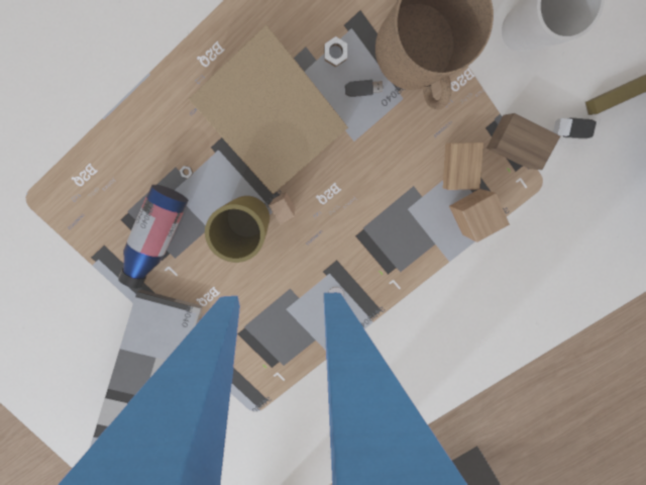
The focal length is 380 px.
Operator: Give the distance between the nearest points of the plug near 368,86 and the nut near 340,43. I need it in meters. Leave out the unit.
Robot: 0.023
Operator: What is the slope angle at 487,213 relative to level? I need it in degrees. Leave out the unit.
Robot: 0
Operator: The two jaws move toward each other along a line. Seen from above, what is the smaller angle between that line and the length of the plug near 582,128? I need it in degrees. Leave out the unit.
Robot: 5
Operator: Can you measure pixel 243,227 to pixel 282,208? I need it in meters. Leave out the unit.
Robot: 0.085
